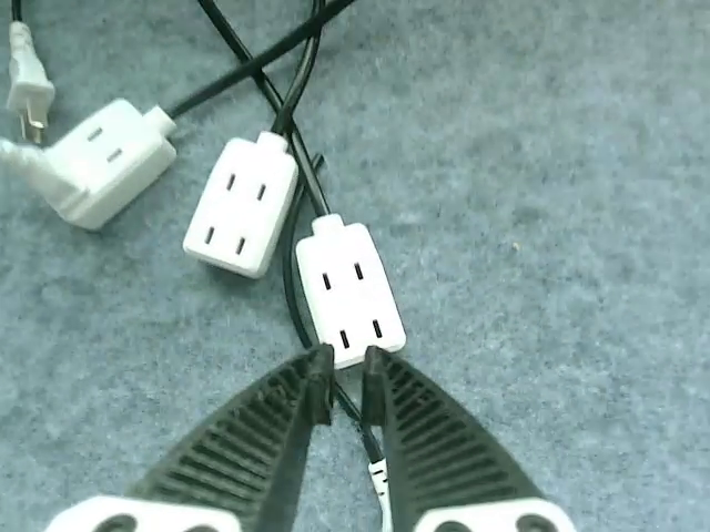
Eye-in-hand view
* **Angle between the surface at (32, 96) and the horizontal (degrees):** 68°
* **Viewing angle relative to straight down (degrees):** 11°
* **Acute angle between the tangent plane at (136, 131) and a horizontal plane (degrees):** 13°
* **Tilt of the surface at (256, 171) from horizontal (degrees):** 7°
